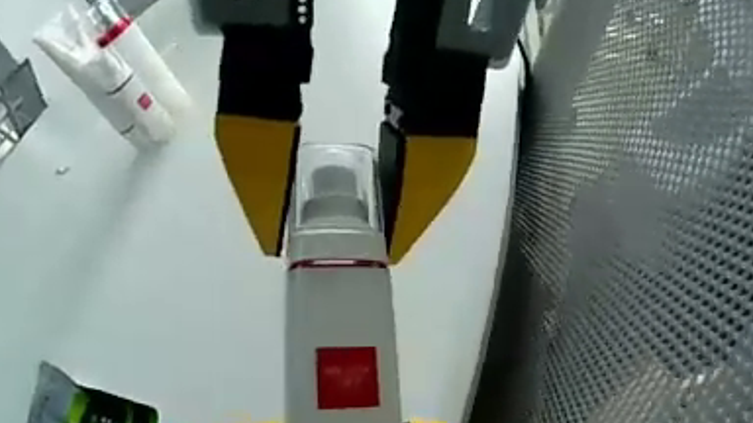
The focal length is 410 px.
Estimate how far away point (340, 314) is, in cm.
10.0
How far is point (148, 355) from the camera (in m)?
0.236
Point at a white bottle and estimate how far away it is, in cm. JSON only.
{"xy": [344, 414], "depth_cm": 9.0}
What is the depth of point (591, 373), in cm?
13.6
